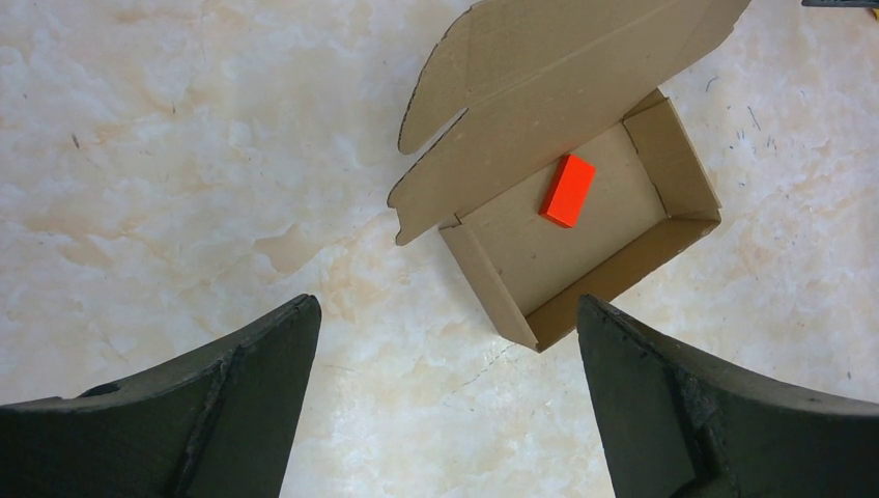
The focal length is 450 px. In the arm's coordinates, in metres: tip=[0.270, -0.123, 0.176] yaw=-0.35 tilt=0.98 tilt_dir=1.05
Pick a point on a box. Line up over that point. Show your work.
Box: at (544, 72)
Going straight down, the gripper lands at: (388, 297)
Error right in the image ~ 0.050 m
Error up in the image ~ 0.101 m
Image right, in the arm's axes = (cos(yaw), sin(yaw)) = (cos(-0.35), sin(-0.35)) = (0.939, -0.343)
Image up, in the arm's axes = (-sin(yaw), cos(yaw)) = (0.343, 0.939)
Move = error right * image right + error up * image up = 0.050 * (0.939, -0.343) + 0.101 * (0.343, 0.939) = (0.082, 0.078) m
Target = tip + move = (0.270, -0.123) + (0.082, 0.078) = (0.352, -0.045) m
Distance to move = sqrt(0.082**2 + 0.078**2) = 0.113 m
Already lined up (within 0.02 m)? 0.113 >= 0.02, so no
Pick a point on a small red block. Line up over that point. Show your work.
Small red block: at (575, 171)
Going straight down, the gripper lands at: (388, 297)
Error right in the image ~ 0.134 m
Error up in the image ~ 0.093 m
Image right, in the arm's axes = (cos(yaw), sin(yaw)) = (cos(-0.35), sin(-0.35)) = (0.939, -0.343)
Image up, in the arm's axes = (-sin(yaw), cos(yaw)) = (0.343, 0.939)
Move = error right * image right + error up * image up = 0.134 * (0.939, -0.343) + 0.093 * (0.343, 0.939) = (0.158, 0.041) m
Target = tip + move = (0.270, -0.123) + (0.158, 0.041) = (0.428, -0.082) m
Distance to move = sqrt(0.158**2 + 0.041**2) = 0.163 m
Already lined up (within 0.02 m)? 0.163 >= 0.02, so no
